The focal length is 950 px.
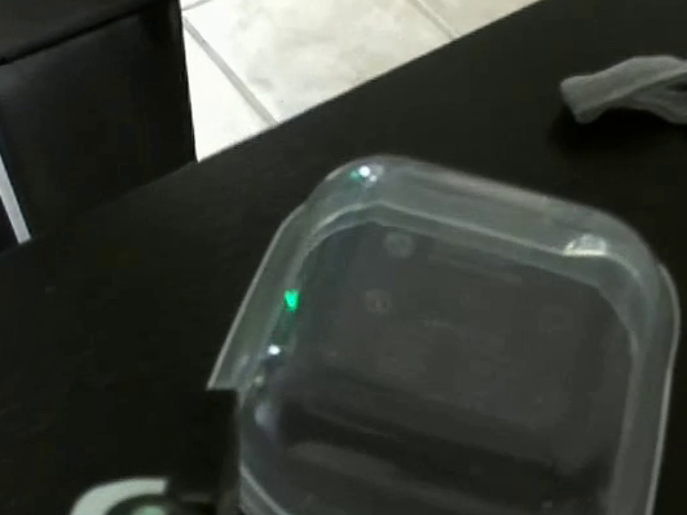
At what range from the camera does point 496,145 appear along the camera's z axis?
0.814 ft

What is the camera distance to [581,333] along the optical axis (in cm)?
18.4

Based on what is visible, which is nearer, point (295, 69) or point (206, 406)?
point (206, 406)

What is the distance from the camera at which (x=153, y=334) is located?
20.9cm

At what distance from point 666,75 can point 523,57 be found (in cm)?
3.9

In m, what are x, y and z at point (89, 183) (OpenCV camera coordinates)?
(-0.129, -0.037, 0.480)

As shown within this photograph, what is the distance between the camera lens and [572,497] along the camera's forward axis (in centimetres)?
17.4

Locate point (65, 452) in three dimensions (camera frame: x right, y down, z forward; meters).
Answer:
(-0.057, 0.040, 0.191)

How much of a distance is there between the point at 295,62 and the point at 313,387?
1216mm

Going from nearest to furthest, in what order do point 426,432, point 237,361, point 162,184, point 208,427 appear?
1. point 208,427
2. point 426,432
3. point 237,361
4. point 162,184

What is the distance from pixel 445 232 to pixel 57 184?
32.5 cm

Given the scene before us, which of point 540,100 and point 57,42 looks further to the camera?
point 57,42

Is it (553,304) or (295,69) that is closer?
(553,304)

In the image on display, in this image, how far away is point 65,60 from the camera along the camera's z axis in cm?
42.0

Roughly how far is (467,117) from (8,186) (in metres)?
0.302

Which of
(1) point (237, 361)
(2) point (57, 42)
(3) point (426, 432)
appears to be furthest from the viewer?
(2) point (57, 42)

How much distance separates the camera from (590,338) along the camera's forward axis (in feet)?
0.601

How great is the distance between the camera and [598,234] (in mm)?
192

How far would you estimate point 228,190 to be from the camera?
0.234 m

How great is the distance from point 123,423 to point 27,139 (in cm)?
28.1

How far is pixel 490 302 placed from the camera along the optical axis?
7.30 inches

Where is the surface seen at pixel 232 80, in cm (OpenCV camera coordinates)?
(-15.5, -24.3, 132.8)

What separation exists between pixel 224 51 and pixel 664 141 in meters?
1.165
